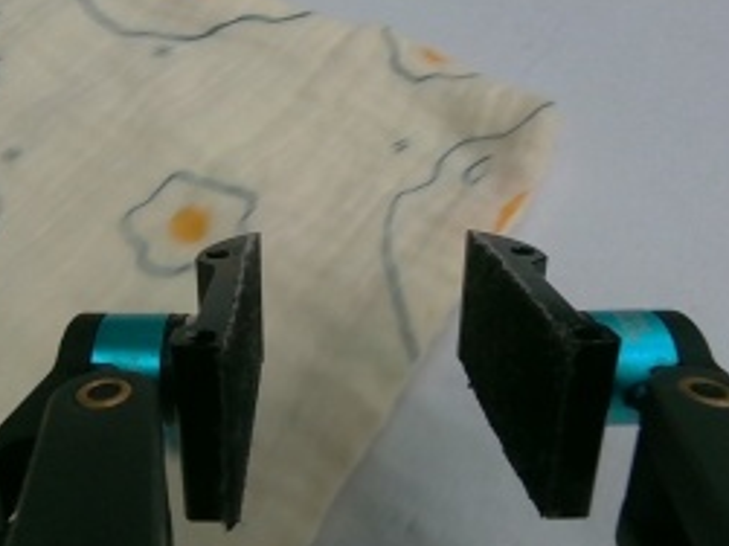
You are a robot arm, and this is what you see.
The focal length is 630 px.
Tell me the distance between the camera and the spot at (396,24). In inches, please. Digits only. 7.3
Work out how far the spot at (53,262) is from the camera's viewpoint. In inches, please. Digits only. 5.3
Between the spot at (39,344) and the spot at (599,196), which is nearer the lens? spot at (39,344)
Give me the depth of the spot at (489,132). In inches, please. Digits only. 6.6
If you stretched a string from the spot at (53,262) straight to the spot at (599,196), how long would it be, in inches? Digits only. 5.1
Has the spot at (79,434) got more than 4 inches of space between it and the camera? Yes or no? no
